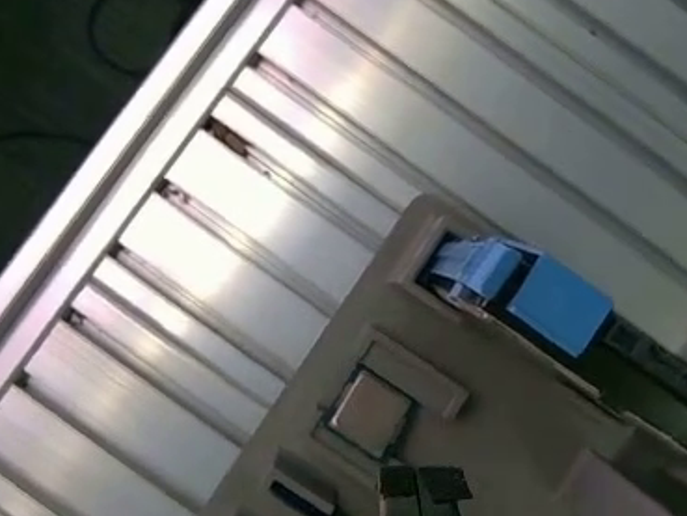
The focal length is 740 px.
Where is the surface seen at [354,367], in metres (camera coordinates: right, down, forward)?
(0.006, 0.054, 0.369)

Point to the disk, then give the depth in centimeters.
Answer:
(579,321), 21.8 centimeters

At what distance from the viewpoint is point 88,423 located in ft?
1.250

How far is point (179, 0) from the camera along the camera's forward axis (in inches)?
47.38

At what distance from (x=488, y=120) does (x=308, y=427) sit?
0.179 metres

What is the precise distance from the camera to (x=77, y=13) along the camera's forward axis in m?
1.201

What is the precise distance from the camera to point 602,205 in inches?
14.86

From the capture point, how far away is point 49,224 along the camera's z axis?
0.377m

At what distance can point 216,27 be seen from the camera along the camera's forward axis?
1.235ft

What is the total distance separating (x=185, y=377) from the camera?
0.380 m

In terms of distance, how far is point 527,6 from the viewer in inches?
14.84

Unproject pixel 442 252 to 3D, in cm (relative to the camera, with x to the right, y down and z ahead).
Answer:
(4.3, -0.3, 32.2)

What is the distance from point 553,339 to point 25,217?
1.153m

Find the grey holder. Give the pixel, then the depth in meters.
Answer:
[339,507], 0.370 meters

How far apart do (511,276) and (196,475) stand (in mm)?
228
